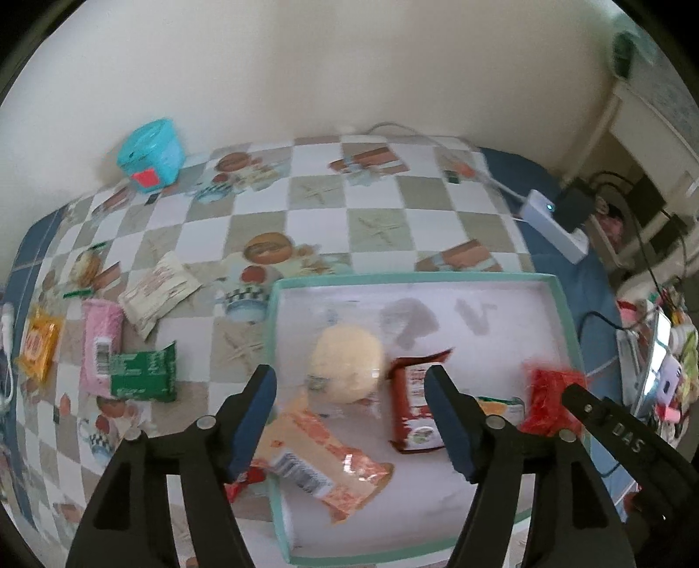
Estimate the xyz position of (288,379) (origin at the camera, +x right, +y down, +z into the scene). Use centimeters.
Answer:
(-4.8, 6.3, 20.3)

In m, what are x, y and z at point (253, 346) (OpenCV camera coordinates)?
(-0.082, 0.040, 0.218)

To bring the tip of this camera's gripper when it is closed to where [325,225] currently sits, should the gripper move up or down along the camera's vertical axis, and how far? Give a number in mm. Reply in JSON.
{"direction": "up", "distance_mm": 113}

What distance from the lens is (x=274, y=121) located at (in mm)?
315

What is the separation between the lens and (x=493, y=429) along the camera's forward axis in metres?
0.067

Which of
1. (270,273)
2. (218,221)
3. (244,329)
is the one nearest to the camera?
(244,329)

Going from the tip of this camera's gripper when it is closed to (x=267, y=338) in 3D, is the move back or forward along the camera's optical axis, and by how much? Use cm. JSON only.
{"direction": "forward", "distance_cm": 6.8}

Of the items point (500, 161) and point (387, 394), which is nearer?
point (387, 394)

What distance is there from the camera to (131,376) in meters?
0.172

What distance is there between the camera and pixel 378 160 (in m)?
0.322

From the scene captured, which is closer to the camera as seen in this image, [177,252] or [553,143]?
[177,252]

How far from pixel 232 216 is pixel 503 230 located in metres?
0.325

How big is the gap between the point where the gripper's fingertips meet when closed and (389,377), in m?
0.072

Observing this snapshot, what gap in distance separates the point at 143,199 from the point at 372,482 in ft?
1.467

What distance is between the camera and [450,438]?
0.077m

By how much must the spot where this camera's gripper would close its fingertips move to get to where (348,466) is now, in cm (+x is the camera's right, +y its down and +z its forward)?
(0.0, 6.9, 1.4)

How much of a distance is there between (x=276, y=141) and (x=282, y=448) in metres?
0.376

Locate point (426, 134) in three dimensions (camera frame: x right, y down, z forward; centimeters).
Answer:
(12.5, -26.5, 35.8)

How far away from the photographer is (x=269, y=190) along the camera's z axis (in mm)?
295

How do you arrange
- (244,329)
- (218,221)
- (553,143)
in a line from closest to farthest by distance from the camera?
(244,329)
(218,221)
(553,143)

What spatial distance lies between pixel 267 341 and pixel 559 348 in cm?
29.2

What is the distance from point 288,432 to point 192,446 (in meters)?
0.091

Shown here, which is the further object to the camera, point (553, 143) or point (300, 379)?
point (553, 143)

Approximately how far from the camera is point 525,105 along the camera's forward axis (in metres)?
0.281

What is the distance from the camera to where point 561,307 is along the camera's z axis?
22.1cm

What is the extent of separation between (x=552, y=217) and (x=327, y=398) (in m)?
0.351

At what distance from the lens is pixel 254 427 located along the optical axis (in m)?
0.080
